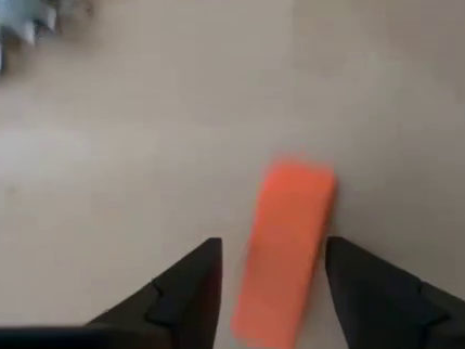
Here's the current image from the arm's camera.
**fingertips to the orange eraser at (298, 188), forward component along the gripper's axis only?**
Close to 0.3in.

